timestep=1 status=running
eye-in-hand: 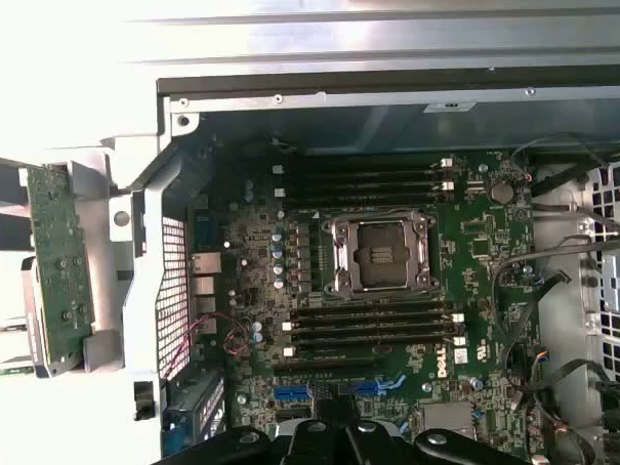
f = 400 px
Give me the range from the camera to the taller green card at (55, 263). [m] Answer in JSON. {"value_m": 0.310}
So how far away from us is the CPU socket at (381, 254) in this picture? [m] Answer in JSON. {"value_m": 0.359}
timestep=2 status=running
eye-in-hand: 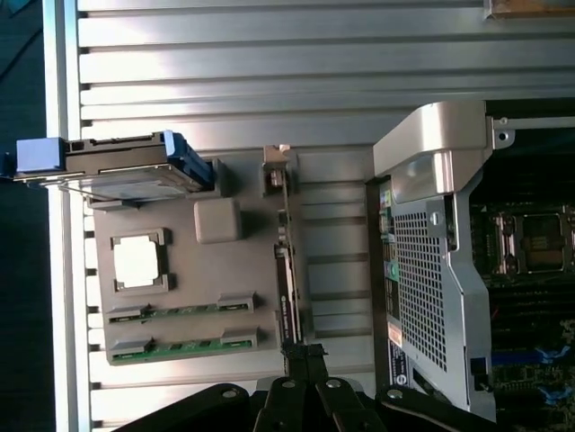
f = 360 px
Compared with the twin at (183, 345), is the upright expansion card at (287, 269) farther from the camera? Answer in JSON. {"value": false}
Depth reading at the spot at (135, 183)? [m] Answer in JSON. {"value_m": 0.266}
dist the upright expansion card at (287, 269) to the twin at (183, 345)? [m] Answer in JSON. {"value_m": 0.148}
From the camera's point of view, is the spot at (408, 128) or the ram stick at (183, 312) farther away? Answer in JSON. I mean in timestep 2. {"value": "ram stick at (183, 312)"}
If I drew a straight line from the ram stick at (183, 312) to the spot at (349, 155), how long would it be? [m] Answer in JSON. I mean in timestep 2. {"value_m": 0.239}
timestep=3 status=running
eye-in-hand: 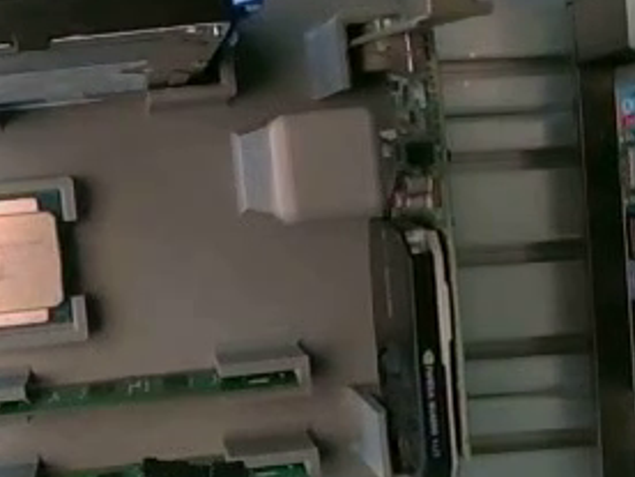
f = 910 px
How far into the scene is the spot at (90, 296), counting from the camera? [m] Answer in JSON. {"value_m": 0.364}
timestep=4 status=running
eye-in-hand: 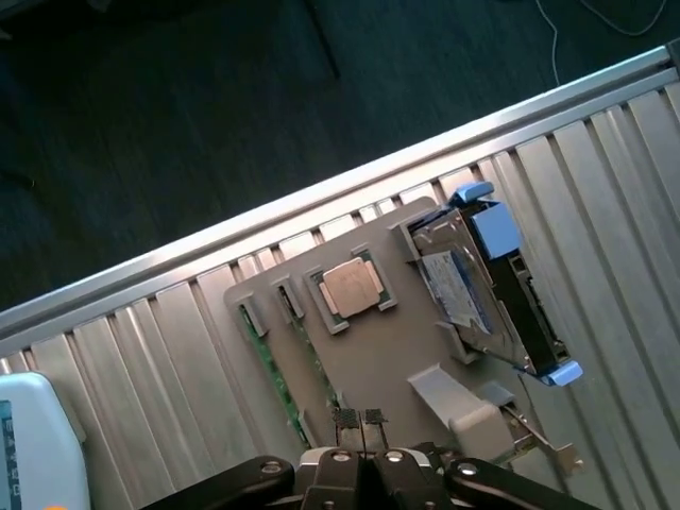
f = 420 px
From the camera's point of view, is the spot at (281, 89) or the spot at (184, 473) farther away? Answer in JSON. {"value": "spot at (281, 89)"}
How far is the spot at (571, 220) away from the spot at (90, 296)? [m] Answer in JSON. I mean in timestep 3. {"value_m": 0.207}
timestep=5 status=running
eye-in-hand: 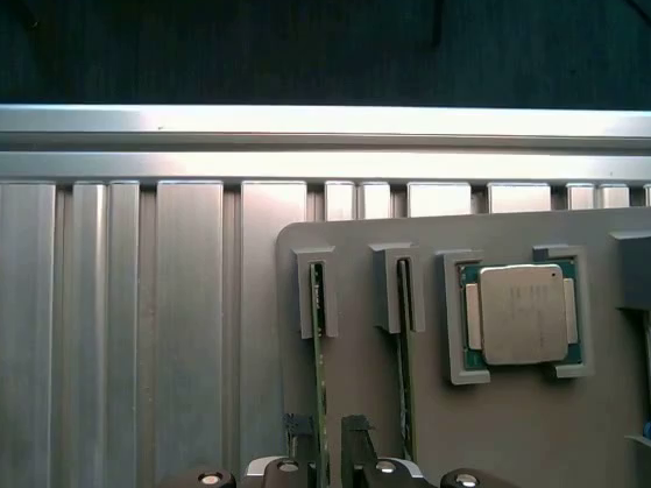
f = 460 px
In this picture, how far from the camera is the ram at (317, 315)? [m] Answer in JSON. {"value_m": 0.190}
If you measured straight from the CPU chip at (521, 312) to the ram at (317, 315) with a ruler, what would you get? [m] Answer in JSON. {"value_m": 0.089}
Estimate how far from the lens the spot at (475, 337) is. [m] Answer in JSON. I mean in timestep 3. {"value_m": 0.407}
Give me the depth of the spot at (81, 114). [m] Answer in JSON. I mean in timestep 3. {"value_m": 0.359}
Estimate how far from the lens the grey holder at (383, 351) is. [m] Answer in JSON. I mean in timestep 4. {"value_m": 0.372}
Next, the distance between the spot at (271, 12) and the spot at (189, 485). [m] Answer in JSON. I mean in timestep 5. {"value_m": 1.168}
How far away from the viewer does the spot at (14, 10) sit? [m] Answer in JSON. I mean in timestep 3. {"value_m": 0.211}
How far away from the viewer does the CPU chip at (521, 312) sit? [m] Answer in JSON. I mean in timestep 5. {"value_m": 0.202}
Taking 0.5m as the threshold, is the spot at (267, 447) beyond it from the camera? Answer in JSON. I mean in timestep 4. {"value": false}
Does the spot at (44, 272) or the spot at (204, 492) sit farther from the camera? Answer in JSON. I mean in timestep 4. {"value": "spot at (44, 272)"}
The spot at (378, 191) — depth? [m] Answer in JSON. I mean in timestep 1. {"value_m": 0.363}
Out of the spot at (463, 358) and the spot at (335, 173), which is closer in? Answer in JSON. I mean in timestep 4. {"value": "spot at (463, 358)"}
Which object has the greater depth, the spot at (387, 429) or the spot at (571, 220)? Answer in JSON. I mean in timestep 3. {"value": "spot at (571, 220)"}
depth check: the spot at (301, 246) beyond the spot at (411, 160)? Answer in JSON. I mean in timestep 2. {"value": true}
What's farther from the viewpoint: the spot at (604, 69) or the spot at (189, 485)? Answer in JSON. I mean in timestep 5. {"value": "spot at (604, 69)"}
